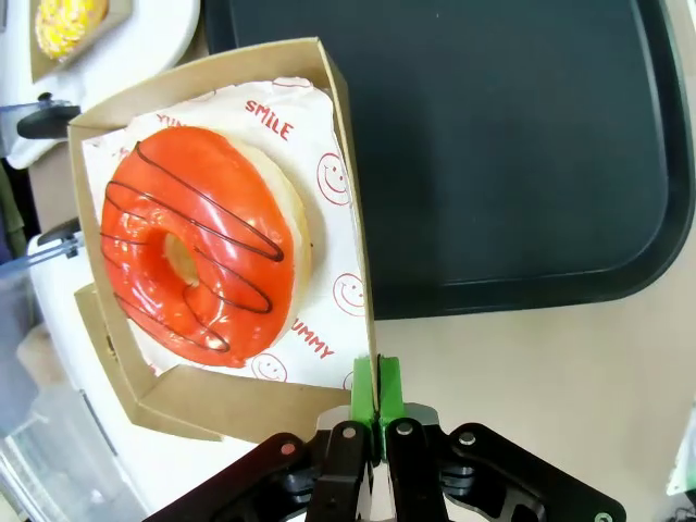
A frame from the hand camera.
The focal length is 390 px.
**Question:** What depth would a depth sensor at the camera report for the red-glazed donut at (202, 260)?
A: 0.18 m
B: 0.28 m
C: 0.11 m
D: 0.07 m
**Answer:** C

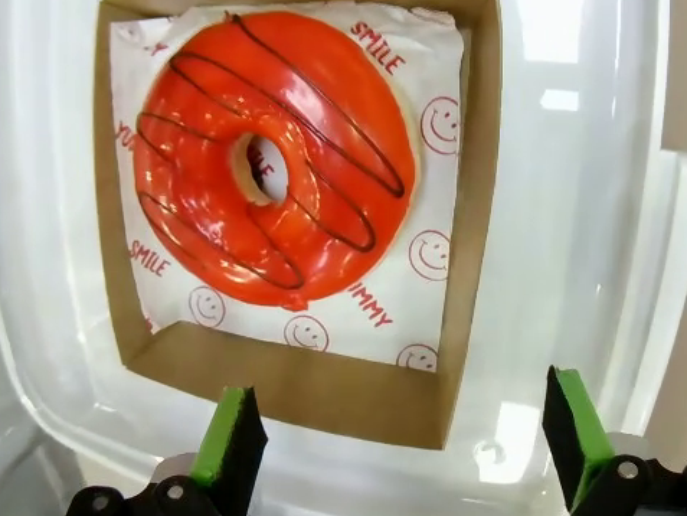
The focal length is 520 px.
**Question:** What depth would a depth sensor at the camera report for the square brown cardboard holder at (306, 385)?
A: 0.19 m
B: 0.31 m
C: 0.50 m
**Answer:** A

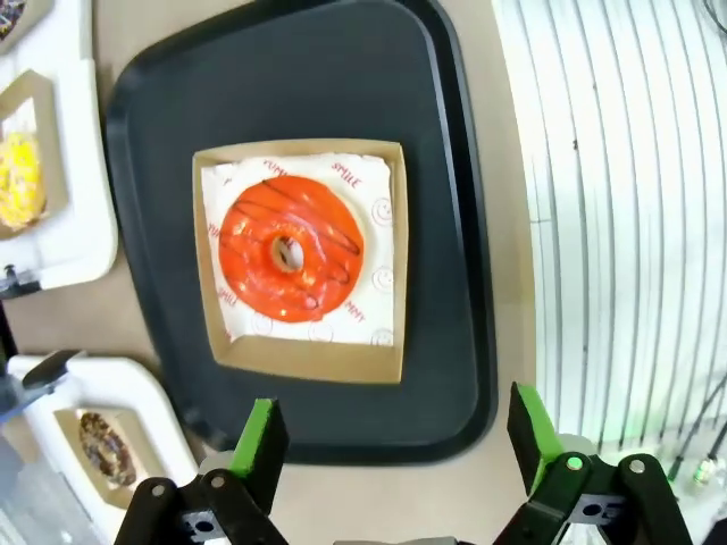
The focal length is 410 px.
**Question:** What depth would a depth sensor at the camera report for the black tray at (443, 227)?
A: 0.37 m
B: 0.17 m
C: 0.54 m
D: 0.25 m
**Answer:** D

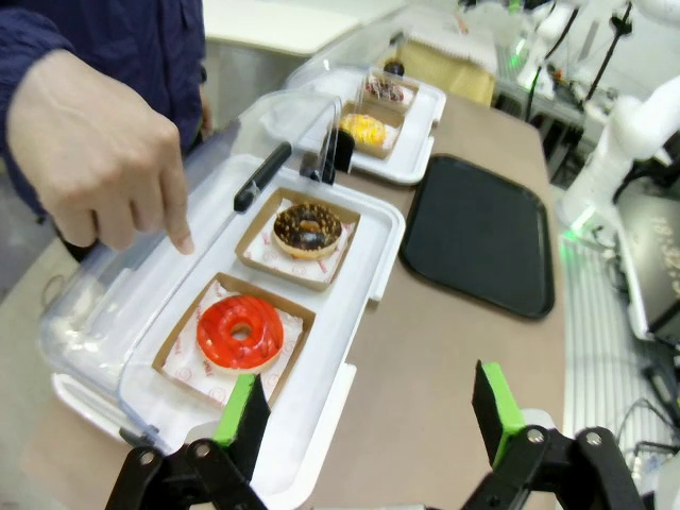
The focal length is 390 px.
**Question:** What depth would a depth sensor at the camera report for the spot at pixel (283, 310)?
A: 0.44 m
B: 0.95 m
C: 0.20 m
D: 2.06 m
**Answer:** A

